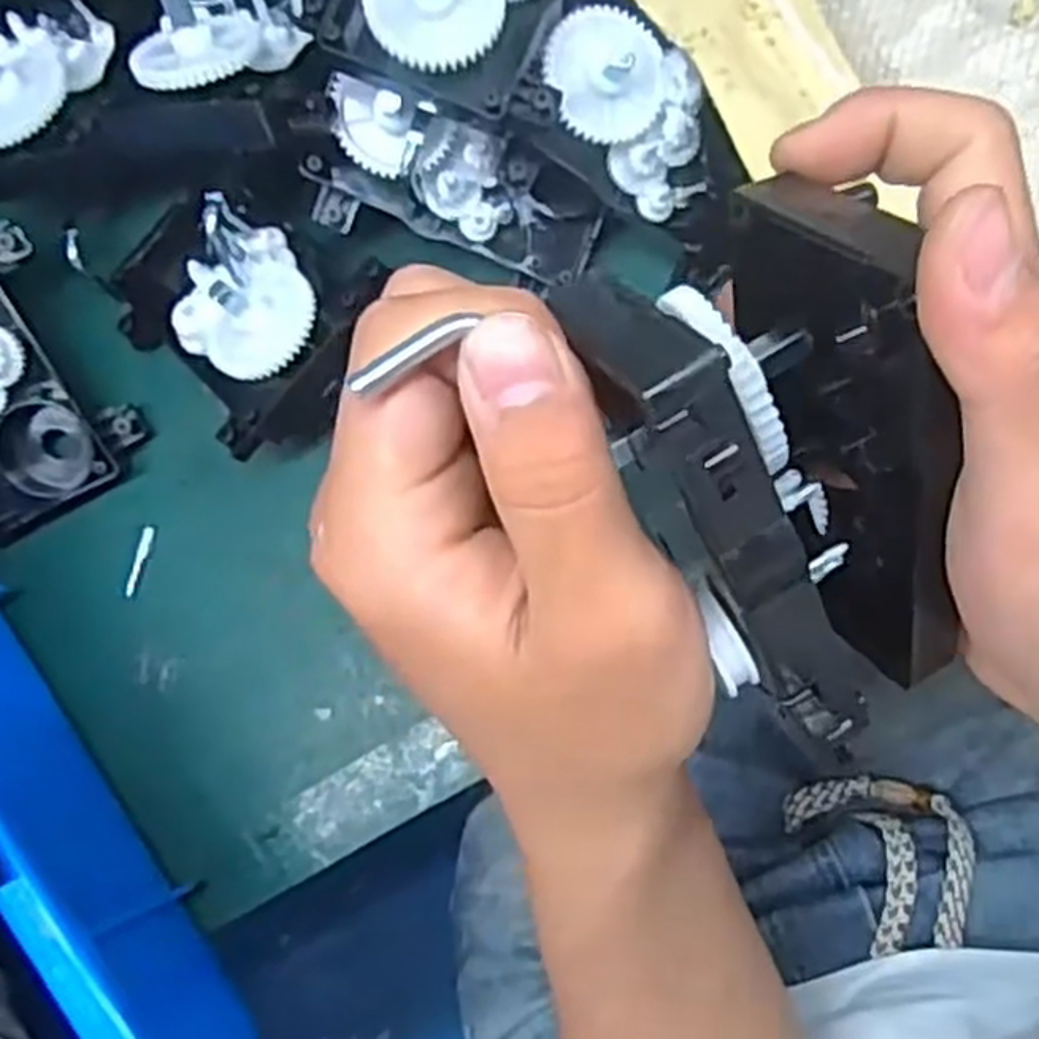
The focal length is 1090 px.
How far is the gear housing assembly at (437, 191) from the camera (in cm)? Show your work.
Endpoints: (327, 126), (601, 238)
Real size ≈ 10.4 cm
Apparent size = sqrt((601 - 327)^2 + (238 - 126)^2) = 296 px
Depth = focal length * real size / apparent size = 1090 * 10.4 / 296 = 38.3 cm
